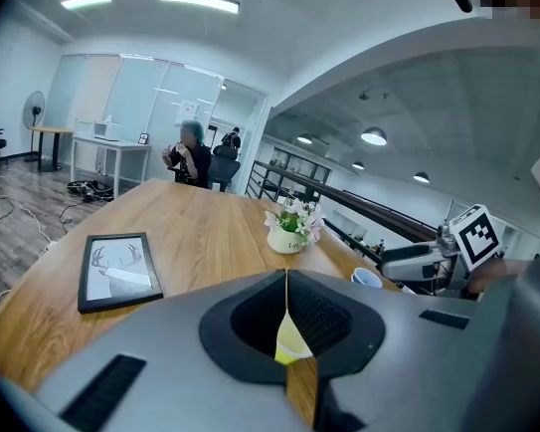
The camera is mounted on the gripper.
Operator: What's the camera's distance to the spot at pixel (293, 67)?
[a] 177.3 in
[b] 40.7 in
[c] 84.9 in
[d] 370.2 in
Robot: [c]
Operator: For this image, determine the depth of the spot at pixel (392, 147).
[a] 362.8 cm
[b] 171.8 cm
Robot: [a]
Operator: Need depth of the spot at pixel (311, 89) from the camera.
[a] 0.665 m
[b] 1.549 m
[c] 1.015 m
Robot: [b]
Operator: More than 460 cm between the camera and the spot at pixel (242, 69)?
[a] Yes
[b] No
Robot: [b]
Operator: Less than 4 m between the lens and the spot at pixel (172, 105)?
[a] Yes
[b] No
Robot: [a]
